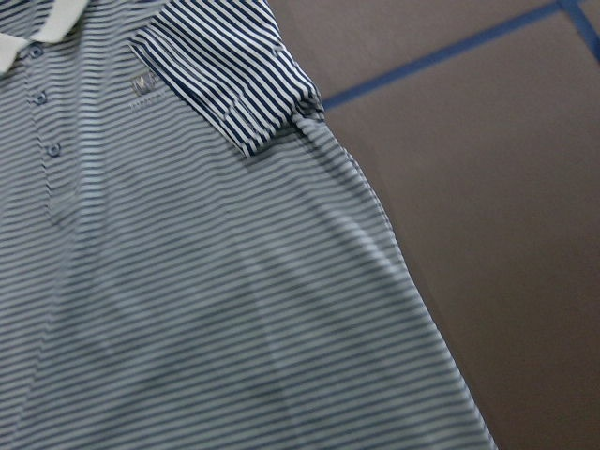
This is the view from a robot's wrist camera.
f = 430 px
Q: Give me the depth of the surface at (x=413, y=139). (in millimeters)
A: 308
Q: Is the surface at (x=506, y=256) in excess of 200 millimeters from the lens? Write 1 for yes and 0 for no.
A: 1
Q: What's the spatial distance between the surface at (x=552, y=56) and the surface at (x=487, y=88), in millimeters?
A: 49
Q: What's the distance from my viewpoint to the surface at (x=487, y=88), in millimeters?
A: 306
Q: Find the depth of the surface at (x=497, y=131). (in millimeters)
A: 299
